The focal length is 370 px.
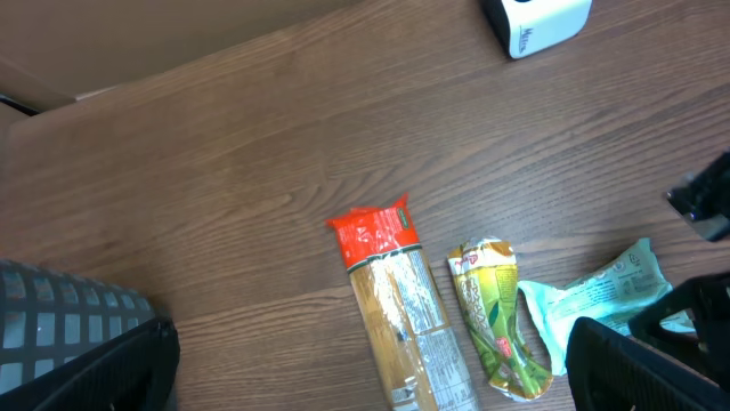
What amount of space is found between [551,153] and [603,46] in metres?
0.147

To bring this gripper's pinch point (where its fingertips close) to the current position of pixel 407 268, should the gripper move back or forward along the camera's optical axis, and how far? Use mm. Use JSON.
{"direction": "forward", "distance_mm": 265}

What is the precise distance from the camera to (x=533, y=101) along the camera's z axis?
0.421m

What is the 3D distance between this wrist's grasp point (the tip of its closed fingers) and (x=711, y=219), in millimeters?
250

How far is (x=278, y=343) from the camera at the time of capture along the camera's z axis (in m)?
0.409

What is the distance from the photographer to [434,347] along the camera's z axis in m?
0.338

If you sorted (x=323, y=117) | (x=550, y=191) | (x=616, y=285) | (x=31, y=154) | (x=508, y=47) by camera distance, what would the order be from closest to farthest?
(x=616, y=285) < (x=550, y=191) < (x=508, y=47) < (x=323, y=117) < (x=31, y=154)

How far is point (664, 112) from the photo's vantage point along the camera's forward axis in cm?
38.5

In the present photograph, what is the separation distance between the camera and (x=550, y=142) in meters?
0.403

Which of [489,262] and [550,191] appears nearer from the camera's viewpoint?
[489,262]

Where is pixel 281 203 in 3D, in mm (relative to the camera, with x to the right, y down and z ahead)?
(-106, -4, 457)

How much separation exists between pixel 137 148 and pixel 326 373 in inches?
16.48

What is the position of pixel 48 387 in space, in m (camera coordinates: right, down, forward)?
(-0.054, 0.031, 0.062)

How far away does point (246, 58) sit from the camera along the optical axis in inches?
21.18

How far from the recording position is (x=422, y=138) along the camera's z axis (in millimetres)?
439

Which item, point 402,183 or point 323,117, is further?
point 323,117

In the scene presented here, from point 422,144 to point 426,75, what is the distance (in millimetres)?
94

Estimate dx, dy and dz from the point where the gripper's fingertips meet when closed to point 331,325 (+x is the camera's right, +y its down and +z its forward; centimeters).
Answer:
(-3.8, 9.5, 30.6)

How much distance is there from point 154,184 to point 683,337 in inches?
23.27

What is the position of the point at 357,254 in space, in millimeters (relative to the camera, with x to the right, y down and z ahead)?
(-9, 48, 379)

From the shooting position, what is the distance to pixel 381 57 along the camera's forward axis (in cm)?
48.4

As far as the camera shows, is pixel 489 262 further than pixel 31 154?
No

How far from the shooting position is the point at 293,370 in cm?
39.7

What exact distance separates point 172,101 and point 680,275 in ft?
2.147

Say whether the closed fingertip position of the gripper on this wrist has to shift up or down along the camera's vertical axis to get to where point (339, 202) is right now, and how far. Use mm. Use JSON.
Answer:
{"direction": "up", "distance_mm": 39}

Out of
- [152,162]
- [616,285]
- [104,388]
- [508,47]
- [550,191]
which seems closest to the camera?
[104,388]

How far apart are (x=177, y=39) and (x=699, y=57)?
2.222ft
